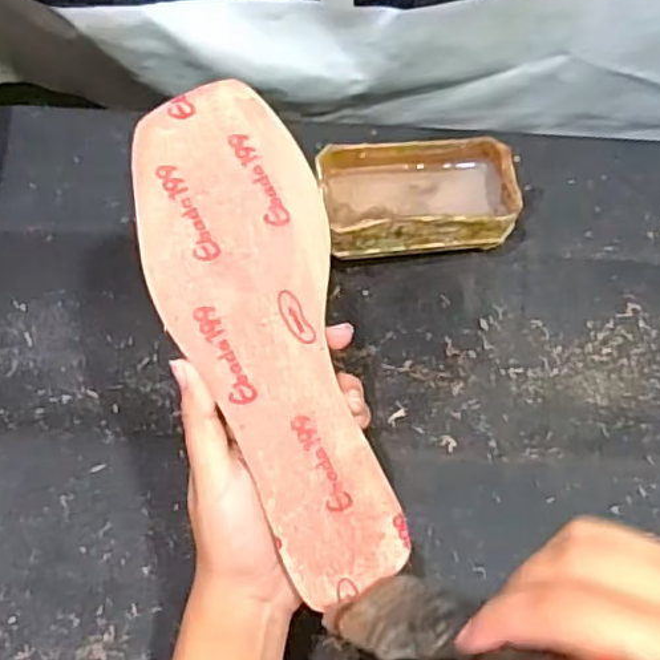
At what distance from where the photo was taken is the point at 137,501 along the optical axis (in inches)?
17.49

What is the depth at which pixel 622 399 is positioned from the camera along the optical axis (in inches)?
19.71

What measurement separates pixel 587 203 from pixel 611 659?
361mm

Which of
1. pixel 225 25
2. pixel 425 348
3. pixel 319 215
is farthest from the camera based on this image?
pixel 225 25

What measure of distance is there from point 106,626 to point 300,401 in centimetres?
17.8

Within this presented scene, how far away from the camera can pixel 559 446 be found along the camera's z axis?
46.9 cm

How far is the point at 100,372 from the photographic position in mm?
512

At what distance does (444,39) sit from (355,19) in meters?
0.089

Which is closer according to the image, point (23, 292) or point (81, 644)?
point (81, 644)

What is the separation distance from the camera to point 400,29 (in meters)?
0.686

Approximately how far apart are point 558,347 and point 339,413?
21.4 cm

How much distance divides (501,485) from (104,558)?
22.8 cm

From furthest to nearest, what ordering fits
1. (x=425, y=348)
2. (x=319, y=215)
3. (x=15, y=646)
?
(x=425, y=348) → (x=15, y=646) → (x=319, y=215)

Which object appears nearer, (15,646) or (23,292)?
(15,646)

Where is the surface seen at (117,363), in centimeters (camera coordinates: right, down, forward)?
(-14.1, 2.2, 51.5)

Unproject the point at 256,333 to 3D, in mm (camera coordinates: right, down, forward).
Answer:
(-33, 2, 353)

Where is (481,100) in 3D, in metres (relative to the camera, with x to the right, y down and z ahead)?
(0.157, -0.238, 0.798)

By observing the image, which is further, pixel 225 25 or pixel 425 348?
pixel 225 25

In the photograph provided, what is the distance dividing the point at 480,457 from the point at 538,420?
0.052m

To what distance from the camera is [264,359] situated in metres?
0.353

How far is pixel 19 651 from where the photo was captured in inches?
16.34

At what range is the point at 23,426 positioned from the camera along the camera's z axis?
0.469 meters

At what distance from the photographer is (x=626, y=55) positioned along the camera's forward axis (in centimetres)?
73.3
